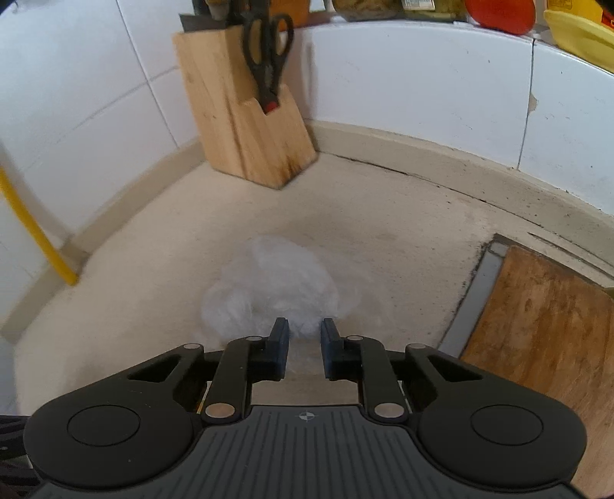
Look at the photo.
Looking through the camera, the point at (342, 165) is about 34.0 centimeters away.
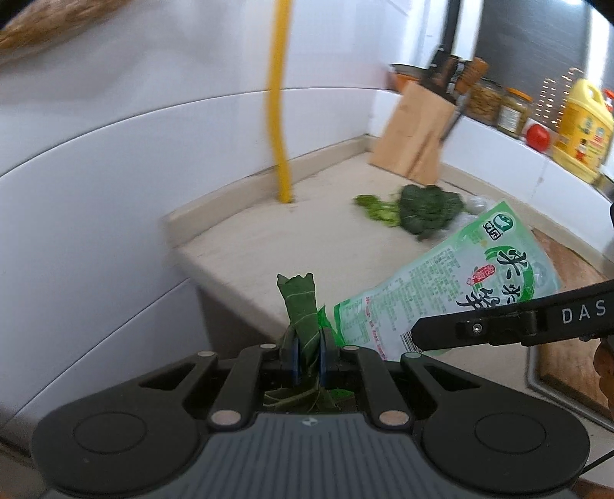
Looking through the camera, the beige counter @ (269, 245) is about 35.1 centimeters away.
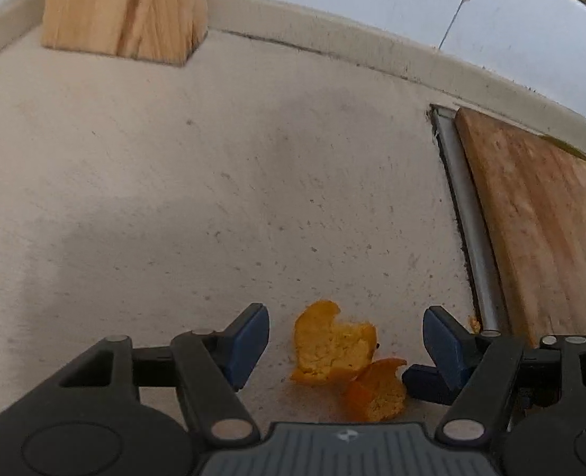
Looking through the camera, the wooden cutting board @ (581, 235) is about 24.7 centimeters away.
